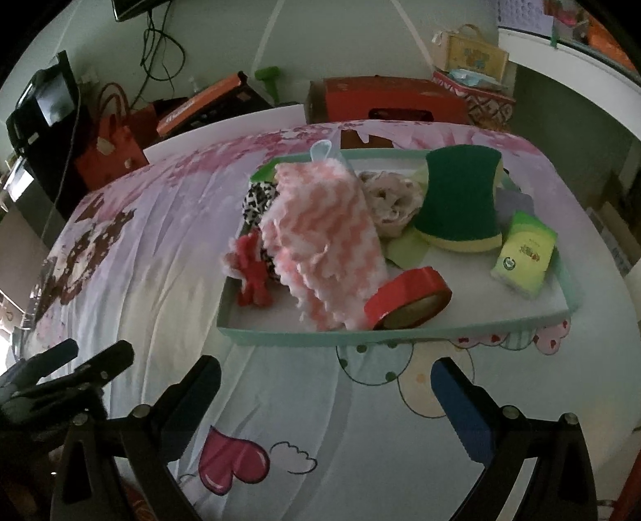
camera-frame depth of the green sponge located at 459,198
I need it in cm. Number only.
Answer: 18.1
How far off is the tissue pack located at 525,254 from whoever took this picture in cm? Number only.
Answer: 15.8
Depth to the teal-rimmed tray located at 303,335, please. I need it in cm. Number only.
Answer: 15.6
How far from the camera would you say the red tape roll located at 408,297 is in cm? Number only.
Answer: 13.3
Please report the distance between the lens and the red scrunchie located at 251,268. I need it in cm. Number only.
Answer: 18.4
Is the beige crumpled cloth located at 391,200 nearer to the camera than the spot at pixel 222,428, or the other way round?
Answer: spot at pixel 222,428
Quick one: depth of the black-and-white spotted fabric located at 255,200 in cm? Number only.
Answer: 21.3
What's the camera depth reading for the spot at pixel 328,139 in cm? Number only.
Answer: 38.9
